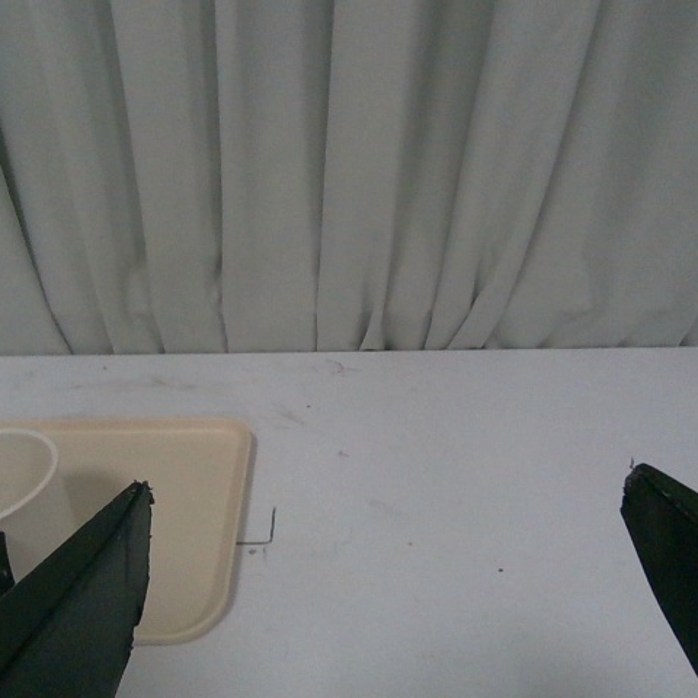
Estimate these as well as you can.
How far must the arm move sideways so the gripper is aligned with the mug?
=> left 18.2 cm
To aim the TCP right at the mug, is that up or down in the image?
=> down
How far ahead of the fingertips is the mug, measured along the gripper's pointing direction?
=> 16.8 cm
